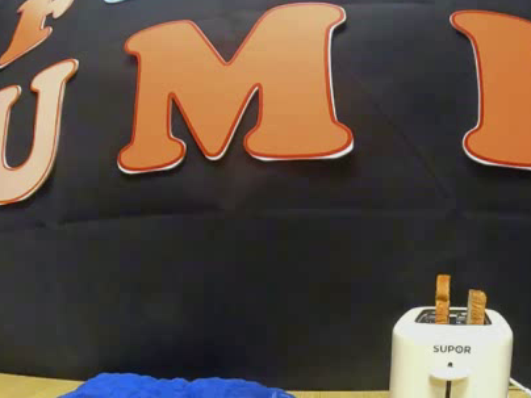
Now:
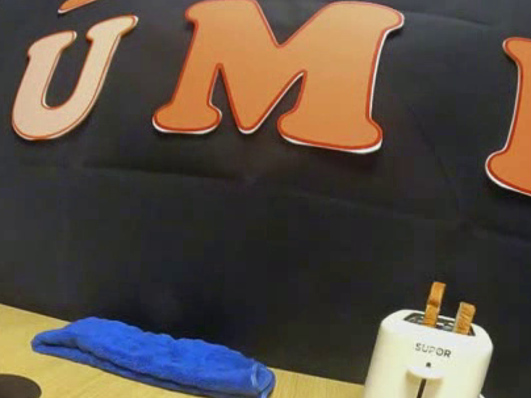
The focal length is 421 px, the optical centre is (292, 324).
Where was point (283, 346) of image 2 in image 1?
[299, 368]
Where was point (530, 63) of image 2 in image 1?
[481, 35]
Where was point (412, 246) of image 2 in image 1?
[407, 242]
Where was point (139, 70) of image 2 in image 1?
[92, 113]
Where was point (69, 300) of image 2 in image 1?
[76, 360]
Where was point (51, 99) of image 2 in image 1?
[12, 158]
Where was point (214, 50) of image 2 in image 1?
[163, 80]
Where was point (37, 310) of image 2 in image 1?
[47, 375]
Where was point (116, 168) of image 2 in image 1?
[93, 219]
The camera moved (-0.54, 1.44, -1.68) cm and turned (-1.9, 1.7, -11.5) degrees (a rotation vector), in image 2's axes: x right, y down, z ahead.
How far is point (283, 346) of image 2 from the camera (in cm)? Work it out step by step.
Match in image 1: (299, 368)
Lens distortion: too large to triangulate
Estimated depth ≈ 66.9 cm
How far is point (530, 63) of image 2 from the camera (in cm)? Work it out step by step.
Match in image 1: (481, 35)
Lens distortion: too large to triangulate
Estimated depth ≈ 44.4 cm
